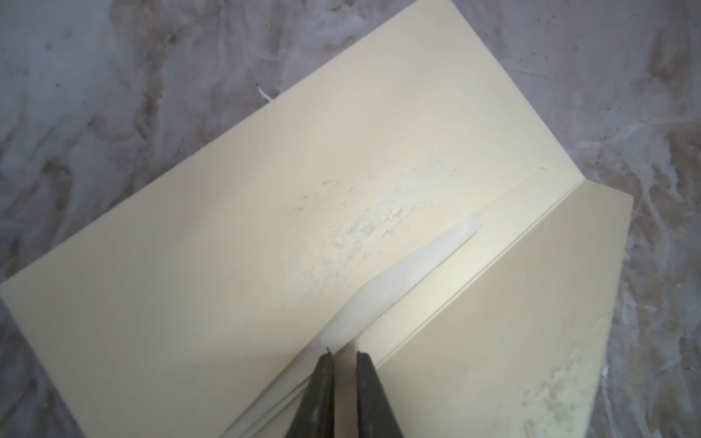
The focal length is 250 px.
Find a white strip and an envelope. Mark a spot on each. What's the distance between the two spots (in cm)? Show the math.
White strip: at (380, 292), depth ≈ 9.9 cm
Envelope: at (166, 312), depth ≈ 9.5 cm
Difference across the image ≈ 8.4 cm
Depth difference = 9.9 − 9.5 = 0.4 cm
Straight-line distance = √(difference across the image² + depth difference²) = √(8.4² + 0.4²) = 8.4 cm
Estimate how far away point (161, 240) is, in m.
0.10
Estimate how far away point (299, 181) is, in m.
0.10
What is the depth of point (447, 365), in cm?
9.8
